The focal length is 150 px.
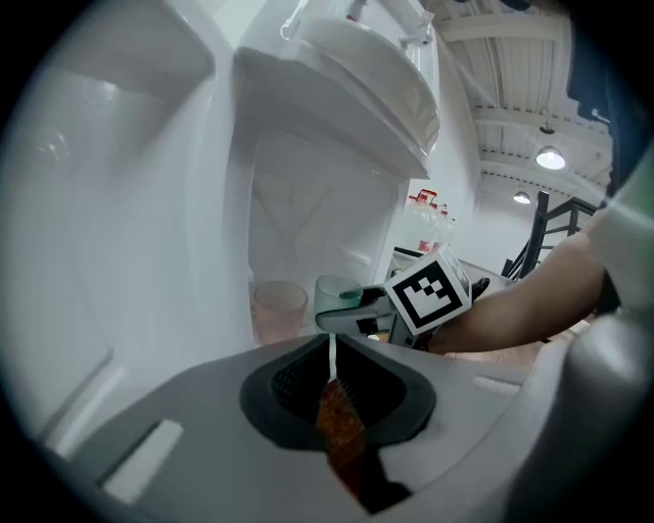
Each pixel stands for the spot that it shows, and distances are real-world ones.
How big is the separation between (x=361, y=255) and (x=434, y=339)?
19.7 cm

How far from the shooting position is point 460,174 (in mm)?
1738

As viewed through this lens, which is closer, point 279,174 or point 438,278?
point 438,278

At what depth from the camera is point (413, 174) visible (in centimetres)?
21.5

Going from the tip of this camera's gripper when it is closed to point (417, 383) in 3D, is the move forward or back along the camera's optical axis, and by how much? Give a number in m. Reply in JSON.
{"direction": "back", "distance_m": 0.065}

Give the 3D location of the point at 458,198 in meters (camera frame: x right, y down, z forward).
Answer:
(2.085, -1.011, 1.958)

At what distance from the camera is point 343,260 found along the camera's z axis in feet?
1.119

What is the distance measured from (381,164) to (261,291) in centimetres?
25.7

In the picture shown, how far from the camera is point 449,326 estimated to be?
0.144 metres

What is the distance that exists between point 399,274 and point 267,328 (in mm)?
185

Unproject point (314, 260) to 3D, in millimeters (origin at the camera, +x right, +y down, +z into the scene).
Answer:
(-38, 0, 379)

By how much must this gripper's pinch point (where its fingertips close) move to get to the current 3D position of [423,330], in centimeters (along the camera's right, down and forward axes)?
(8.5, 1.6, 2.1)

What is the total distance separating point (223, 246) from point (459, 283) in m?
0.198

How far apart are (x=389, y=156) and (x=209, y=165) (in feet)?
0.651

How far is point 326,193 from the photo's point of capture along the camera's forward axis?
322 millimetres

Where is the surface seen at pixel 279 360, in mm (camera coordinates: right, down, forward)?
(-25, 50, 67)

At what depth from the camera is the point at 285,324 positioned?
19.9 centimetres

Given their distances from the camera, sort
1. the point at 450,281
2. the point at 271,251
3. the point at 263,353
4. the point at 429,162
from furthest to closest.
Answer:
the point at 271,251, the point at 429,162, the point at 450,281, the point at 263,353

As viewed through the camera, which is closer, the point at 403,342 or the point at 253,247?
the point at 403,342

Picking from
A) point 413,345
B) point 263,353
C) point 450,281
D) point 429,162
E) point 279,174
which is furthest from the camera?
point 279,174

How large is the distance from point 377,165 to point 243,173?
0.178 metres

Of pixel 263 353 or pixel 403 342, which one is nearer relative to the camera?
pixel 263 353

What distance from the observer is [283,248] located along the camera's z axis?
0.316 metres

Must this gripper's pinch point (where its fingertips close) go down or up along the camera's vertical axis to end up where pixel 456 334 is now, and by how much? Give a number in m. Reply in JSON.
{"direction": "down", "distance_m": 0.034}

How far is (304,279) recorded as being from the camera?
38.0 centimetres

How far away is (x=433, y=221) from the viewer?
783 mm

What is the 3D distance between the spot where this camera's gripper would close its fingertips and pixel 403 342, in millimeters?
90
